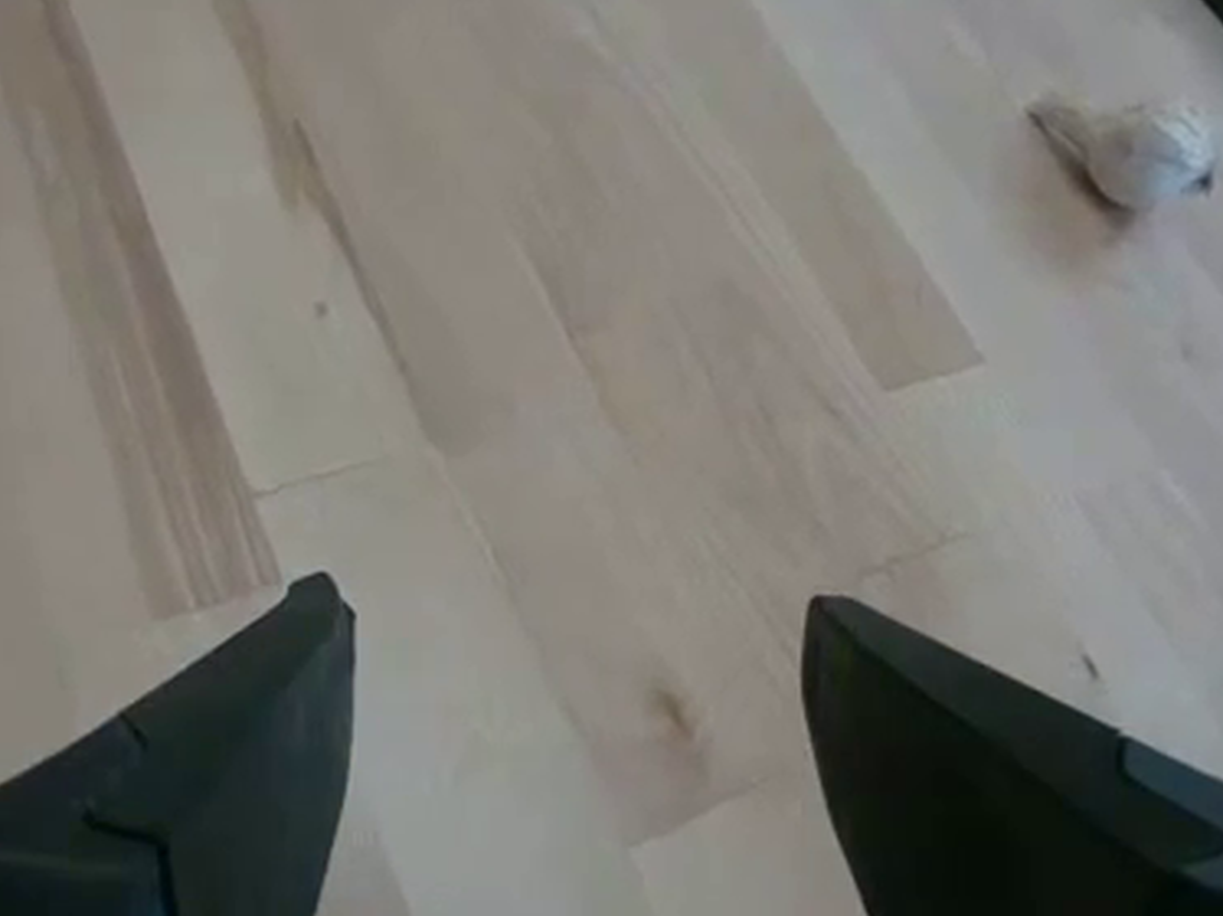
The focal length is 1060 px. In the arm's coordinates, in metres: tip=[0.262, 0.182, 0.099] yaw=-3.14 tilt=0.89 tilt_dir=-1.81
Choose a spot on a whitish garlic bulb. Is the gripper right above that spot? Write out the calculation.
Whitish garlic bulb: at (1136, 148)
Going straight down, the gripper lands at: (381, 810)
Gap right in the picture ≈ 0.261 m
Gap up in the picture ≈ 0.240 m
Picture right, in the arm's axes = (cos(yaw), sin(yaw)) = (cos(-3.14), sin(-3.14)) = (-1.000, -0.002)
Picture up, in the arm's axes = (-sin(yaw), cos(yaw)) = (0.002, -1.000)
Move = gap right × picture right + gap up × picture up = 0.261 × (-1.000, -0.002) + 0.240 × (0.002, -1.000) = (-0.261, -0.241) m
Goal = tip + move = (0.262, 0.182) + (-0.261, -0.241) = (0.001, -0.059) m
Distance to move = √((-0.261)² + (-0.241)²) = 0.355 m
Lined up (within 0.02 m)? 0.355 ≥ 0.02, so no
